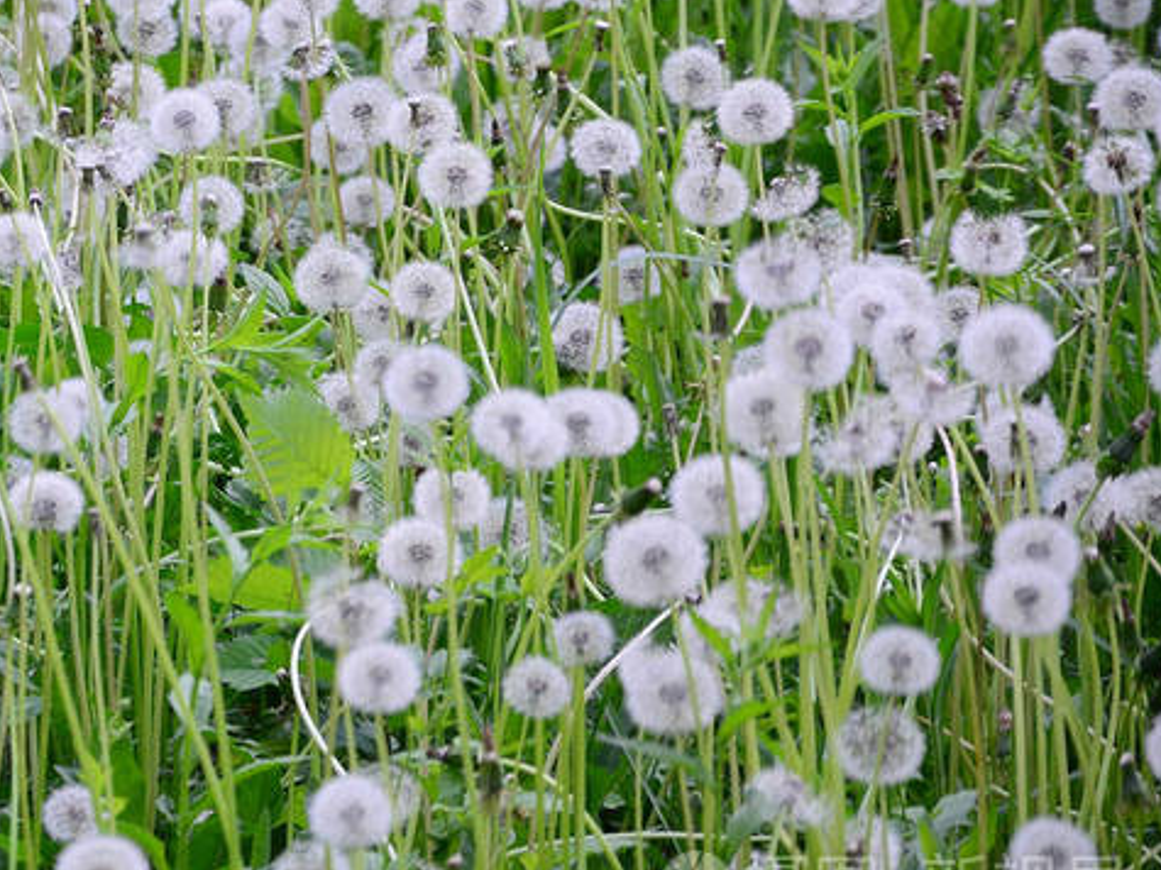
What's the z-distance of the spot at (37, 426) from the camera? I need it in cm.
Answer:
148.6
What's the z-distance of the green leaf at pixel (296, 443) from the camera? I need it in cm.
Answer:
157.0
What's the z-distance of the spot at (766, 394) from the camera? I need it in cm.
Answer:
139.2
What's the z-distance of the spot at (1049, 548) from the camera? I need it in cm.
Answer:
136.8
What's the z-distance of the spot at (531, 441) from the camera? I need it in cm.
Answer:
136.9
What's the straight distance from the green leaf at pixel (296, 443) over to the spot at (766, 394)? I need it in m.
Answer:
0.273
